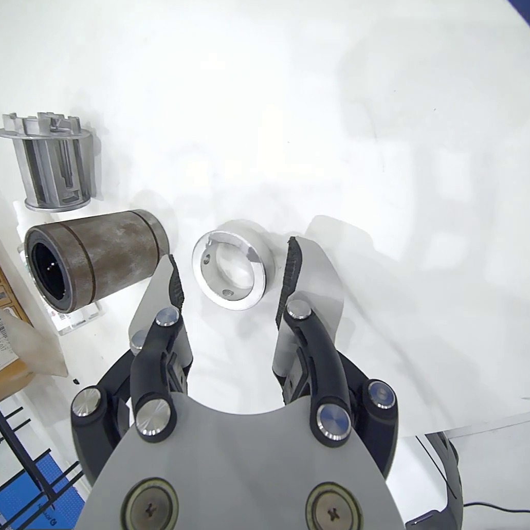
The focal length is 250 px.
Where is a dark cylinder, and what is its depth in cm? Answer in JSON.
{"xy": [79, 261], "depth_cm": 12.7}
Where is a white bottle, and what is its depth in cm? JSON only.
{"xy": [66, 323], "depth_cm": 22.4}
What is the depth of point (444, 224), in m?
0.10
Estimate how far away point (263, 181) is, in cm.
13.2
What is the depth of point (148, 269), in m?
0.17
